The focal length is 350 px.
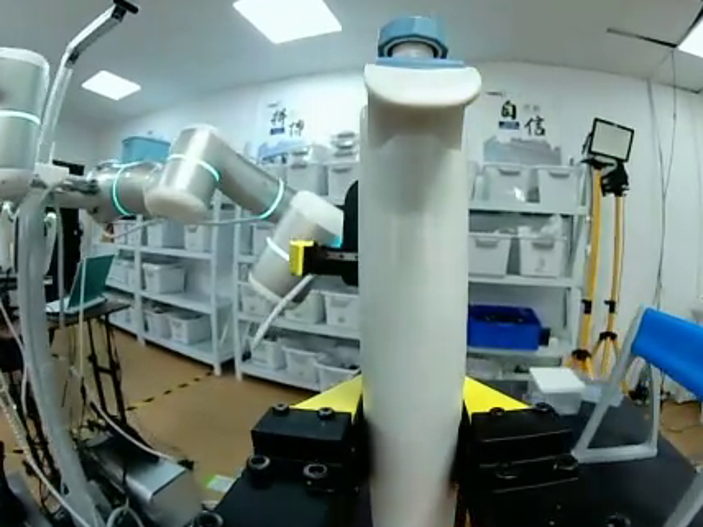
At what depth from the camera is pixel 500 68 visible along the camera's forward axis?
2254 mm

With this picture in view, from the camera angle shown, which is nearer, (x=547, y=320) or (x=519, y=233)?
(x=519, y=233)

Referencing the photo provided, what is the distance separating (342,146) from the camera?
216.5 centimetres

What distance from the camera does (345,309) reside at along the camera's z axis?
218.8cm

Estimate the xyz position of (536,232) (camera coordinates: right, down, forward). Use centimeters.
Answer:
(100.6, -17.0, 170.5)

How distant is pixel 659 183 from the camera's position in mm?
1817

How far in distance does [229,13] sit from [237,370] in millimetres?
2658

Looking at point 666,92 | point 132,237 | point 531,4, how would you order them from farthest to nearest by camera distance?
point 132,237 > point 666,92 > point 531,4

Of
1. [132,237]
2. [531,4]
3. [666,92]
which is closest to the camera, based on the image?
[531,4]

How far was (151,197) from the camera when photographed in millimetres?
590

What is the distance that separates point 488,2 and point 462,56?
746 mm

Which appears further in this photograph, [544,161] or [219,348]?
[219,348]

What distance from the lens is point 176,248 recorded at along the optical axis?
2.80 meters

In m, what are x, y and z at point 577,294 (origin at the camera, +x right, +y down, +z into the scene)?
(1.538, 0.231, 2.016)

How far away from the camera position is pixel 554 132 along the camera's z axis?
213.3cm

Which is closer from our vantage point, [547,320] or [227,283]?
[547,320]

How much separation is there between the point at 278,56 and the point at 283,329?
90.53 inches

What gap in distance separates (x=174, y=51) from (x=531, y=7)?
2827 millimetres

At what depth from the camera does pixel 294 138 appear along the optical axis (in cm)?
290.8

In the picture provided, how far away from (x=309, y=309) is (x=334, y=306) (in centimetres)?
19.4

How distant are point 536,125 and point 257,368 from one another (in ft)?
9.20

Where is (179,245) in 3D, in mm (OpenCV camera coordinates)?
(-1655, -156, 3029)

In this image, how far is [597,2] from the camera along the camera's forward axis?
3.986ft
